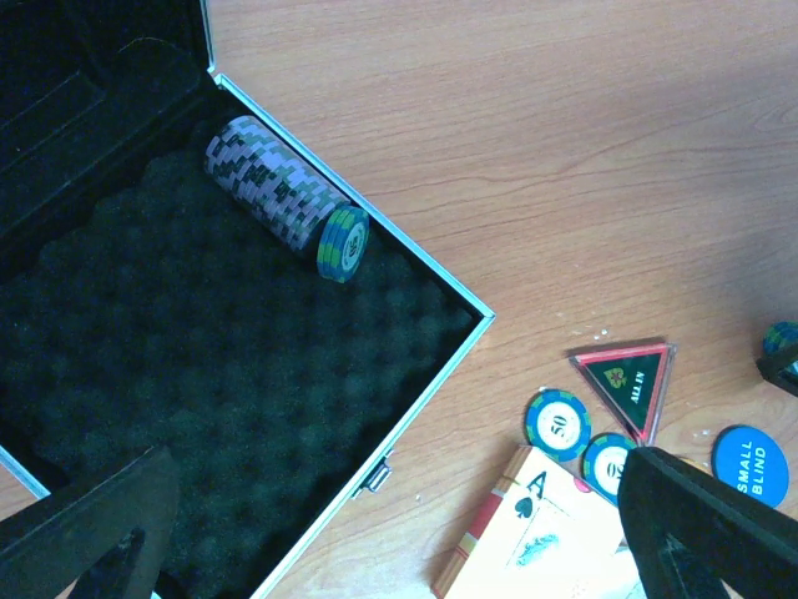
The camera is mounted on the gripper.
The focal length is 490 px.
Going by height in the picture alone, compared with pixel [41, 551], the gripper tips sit higher.
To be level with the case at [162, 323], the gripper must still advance 6 inches.
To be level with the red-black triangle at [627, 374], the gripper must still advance 7 inches.
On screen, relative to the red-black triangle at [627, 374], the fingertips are lower.
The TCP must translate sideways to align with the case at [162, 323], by 5 inches to the left.
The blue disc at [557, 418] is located 8 inches from the end effector's fingertips.
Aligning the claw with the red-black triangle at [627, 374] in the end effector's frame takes 5 inches to the right and 4 inches down.
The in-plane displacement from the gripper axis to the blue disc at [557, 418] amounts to 4 inches to the right and 4 inches down.
